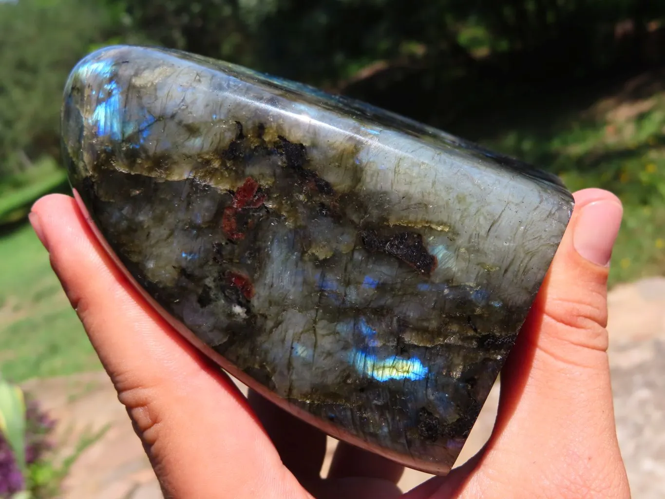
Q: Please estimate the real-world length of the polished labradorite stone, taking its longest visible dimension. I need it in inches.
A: 4 in
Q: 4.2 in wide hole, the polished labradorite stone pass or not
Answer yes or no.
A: yes
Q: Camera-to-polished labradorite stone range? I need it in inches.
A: 7 in
